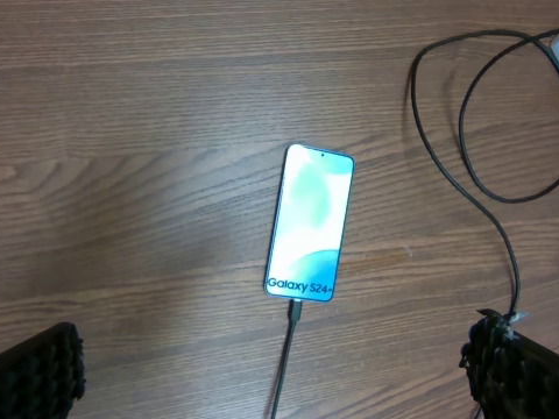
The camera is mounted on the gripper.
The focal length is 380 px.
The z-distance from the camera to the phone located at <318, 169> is 39.8 centimeters.
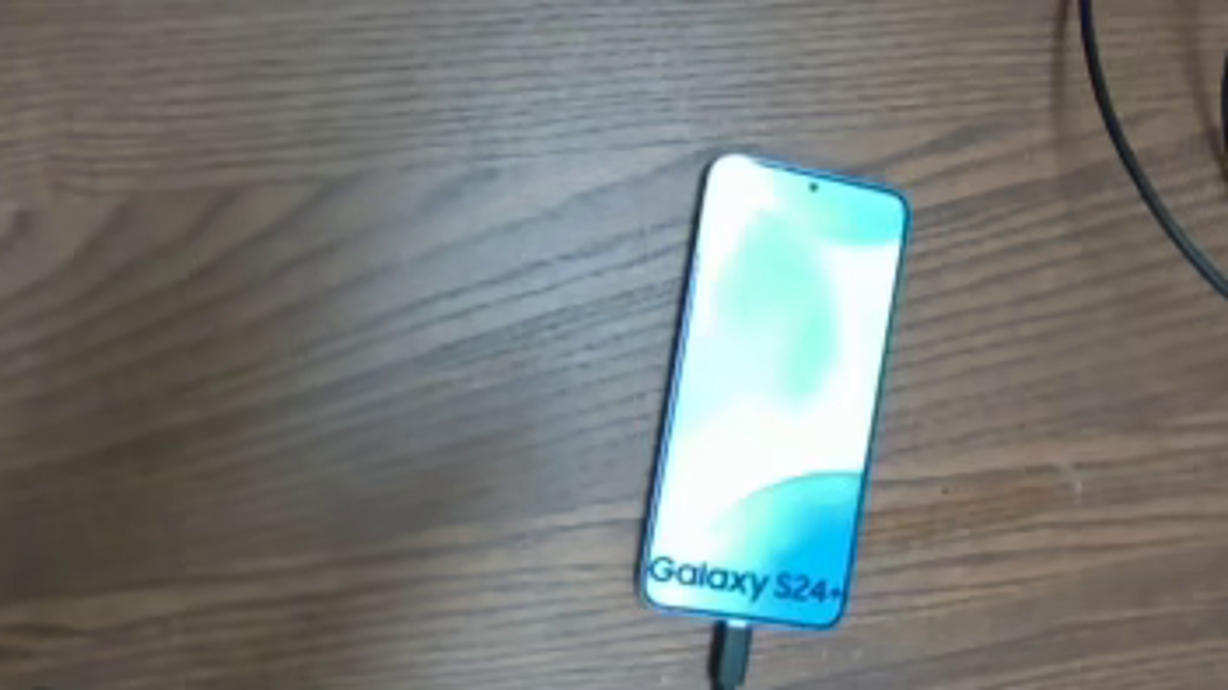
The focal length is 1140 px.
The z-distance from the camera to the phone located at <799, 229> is 39.8 centimeters.
